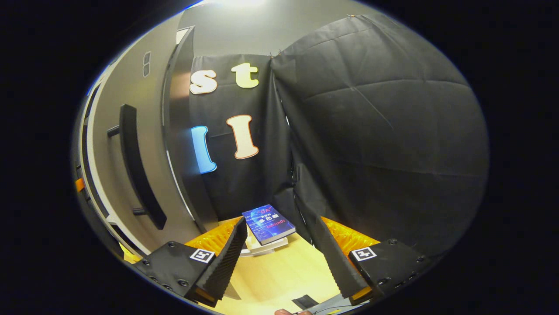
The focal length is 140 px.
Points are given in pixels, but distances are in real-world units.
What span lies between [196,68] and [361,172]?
1172 millimetres

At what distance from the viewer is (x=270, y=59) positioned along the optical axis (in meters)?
0.89

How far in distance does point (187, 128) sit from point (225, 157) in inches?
15.18

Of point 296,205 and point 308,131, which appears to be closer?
point 308,131

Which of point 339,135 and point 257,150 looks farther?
point 257,150

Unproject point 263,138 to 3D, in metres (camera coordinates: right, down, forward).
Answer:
(-0.116, -0.168, 0.915)

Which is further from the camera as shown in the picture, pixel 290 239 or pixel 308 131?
pixel 308 131

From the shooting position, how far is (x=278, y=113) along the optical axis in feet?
2.96

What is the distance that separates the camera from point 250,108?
0.85 meters

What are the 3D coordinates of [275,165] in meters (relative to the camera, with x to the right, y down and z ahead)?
(-0.034, 0.036, 0.925)

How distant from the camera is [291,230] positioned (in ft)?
1.63

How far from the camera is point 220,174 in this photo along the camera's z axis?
2.493ft

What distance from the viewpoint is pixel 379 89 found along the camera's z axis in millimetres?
370

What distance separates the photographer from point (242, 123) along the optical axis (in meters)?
0.82

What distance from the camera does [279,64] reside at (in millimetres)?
796

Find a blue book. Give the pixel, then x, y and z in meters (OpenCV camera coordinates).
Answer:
(267, 223), at (-0.061, 0.312, 0.555)

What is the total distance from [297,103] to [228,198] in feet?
2.56

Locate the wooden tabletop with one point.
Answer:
(280, 280)
